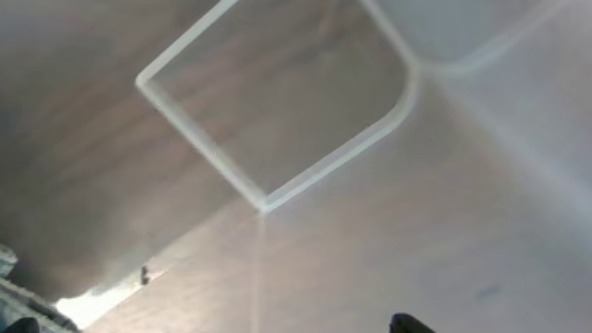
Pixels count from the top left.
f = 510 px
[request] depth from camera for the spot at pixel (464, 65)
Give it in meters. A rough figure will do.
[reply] 0.18 m.
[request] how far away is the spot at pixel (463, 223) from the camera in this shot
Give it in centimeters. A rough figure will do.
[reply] 21 cm.
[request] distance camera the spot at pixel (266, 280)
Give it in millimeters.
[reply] 222 mm.
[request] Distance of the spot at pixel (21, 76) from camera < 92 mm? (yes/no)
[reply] No.
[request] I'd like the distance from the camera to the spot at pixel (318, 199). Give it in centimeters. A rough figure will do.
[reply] 20 cm.
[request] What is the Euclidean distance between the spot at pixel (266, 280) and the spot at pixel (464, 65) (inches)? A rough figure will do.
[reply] 5 in.
